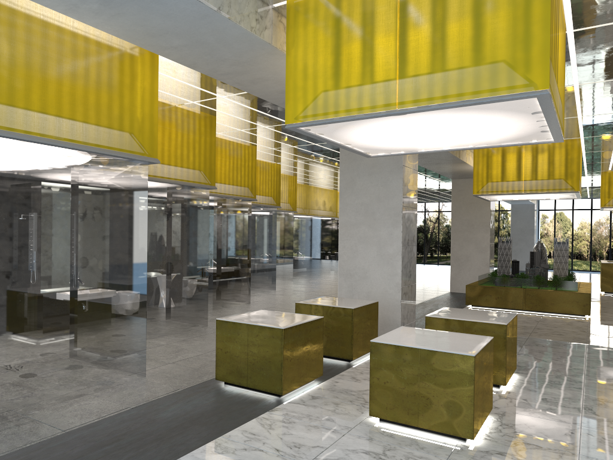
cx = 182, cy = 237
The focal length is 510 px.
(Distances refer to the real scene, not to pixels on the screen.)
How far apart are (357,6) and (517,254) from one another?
141ft

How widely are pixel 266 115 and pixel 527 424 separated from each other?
957cm

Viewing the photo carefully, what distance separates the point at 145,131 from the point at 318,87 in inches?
126

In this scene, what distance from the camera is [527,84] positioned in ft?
18.0

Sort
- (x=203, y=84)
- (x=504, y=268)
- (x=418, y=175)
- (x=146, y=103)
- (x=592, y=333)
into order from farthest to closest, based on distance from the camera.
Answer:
(x=418, y=175) → (x=504, y=268) → (x=592, y=333) → (x=203, y=84) → (x=146, y=103)

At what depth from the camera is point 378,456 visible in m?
6.03

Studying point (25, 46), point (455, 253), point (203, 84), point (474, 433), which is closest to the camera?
point (474, 433)

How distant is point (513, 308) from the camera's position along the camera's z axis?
18110 millimetres

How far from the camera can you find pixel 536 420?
288 inches

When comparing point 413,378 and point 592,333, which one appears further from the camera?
point 592,333

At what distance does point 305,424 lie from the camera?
23.0 ft

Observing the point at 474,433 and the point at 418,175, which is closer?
the point at 474,433

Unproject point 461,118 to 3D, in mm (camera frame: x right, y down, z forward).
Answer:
(3649, -1549, 6660)

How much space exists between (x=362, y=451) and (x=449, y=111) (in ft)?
14.0

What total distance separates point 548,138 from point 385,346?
423 cm

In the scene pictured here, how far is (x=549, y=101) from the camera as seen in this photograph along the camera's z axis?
18.6 ft

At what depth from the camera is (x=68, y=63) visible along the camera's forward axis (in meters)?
7.63

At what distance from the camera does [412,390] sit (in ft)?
22.2

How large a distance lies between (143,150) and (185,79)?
2866 millimetres

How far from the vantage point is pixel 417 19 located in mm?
6170

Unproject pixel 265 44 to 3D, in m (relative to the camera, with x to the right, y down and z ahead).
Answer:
(1.22, -2.80, 7.42)

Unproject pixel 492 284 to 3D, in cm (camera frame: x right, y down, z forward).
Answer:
(1143, 173, 1881)

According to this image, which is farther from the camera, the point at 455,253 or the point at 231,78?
the point at 455,253
